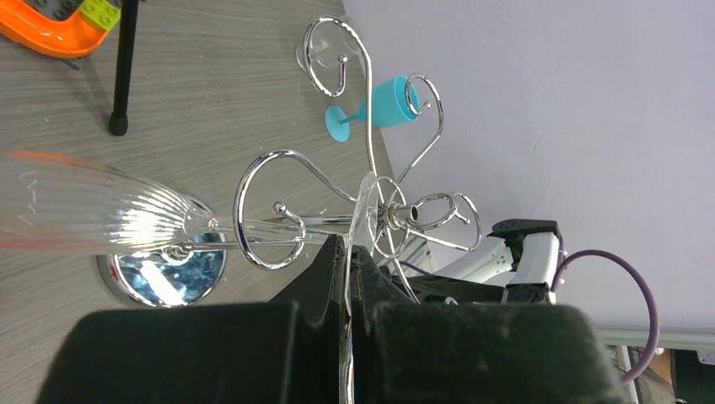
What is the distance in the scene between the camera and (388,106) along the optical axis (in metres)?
0.637

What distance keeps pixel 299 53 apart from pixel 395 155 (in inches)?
13.39

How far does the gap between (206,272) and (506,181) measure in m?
0.635

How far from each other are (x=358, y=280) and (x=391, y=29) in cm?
84.5

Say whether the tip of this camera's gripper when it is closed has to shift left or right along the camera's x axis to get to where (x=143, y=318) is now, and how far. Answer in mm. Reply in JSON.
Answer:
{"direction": "left", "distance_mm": 16}

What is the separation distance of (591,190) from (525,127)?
0.588ft

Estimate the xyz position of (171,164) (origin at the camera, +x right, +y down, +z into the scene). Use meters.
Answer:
(-0.238, -0.049, 0.465)

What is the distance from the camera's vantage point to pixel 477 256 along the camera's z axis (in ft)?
2.269

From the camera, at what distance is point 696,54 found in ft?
1.908

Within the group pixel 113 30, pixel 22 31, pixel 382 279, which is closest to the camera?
pixel 382 279

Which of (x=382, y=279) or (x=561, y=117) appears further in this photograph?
(x=561, y=117)

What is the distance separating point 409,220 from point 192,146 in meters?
0.369

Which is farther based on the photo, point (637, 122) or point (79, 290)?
point (637, 122)

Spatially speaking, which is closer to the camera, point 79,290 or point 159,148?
point 79,290

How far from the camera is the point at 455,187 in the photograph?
863mm

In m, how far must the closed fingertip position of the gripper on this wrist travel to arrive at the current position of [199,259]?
0.363

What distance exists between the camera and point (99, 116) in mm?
406

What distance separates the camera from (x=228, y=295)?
1.649 feet

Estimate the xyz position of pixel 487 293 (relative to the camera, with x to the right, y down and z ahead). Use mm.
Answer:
(140, 97, 390)

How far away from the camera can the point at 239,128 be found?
0.558m

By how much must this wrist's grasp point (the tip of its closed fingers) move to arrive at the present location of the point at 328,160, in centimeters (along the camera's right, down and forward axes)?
(-5.3, -10.2, 56.4)

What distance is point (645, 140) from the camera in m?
0.649

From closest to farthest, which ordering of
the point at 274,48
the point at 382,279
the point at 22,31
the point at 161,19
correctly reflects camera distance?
the point at 382,279 < the point at 22,31 < the point at 161,19 < the point at 274,48

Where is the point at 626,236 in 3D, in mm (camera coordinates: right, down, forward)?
(532, 66, 714)

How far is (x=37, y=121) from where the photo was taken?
363 millimetres

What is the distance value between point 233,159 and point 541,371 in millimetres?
552

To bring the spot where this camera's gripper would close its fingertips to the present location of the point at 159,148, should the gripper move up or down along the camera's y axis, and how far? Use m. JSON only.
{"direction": "up", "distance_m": 0.087}
